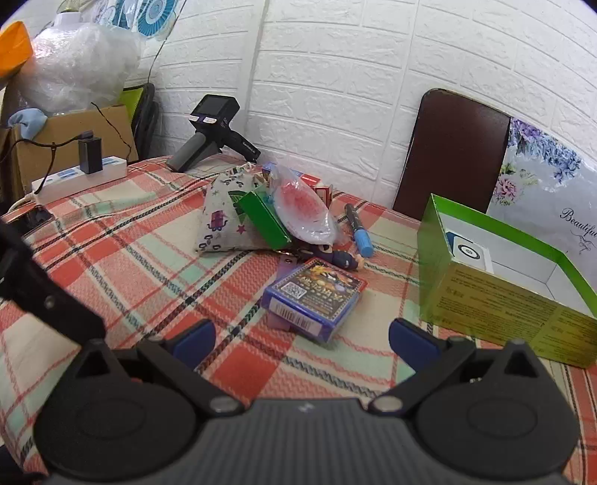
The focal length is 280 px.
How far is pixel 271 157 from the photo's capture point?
60.6 cm

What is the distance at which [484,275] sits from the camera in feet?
0.690

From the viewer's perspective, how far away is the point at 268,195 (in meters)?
0.266

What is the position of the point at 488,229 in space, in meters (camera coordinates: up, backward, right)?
(0.041, -0.357, 0.289)

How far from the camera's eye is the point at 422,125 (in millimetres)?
427

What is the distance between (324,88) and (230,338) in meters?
0.511

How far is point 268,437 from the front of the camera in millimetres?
45

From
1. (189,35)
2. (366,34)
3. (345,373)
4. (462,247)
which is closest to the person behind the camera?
(345,373)

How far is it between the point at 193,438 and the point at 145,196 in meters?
0.385

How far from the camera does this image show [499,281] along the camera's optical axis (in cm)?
20.6

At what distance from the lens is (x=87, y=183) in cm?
34.4

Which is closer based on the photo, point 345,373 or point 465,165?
point 345,373

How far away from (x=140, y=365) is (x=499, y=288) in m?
0.273

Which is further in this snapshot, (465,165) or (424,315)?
(465,165)

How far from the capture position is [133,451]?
0.117 ft

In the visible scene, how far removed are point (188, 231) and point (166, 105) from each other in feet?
2.136

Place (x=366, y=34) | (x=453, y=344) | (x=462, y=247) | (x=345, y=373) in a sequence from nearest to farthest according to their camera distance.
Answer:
(x=453, y=344) < (x=345, y=373) < (x=462, y=247) < (x=366, y=34)

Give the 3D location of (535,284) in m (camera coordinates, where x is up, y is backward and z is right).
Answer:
(-0.049, -0.341, 0.392)

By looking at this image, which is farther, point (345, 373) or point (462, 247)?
point (462, 247)

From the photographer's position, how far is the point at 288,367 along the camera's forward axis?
0.595 feet

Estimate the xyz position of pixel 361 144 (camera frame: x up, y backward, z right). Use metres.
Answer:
(0.222, -0.508, 0.116)

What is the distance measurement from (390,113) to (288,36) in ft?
0.946

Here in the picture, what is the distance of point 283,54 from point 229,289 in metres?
0.536
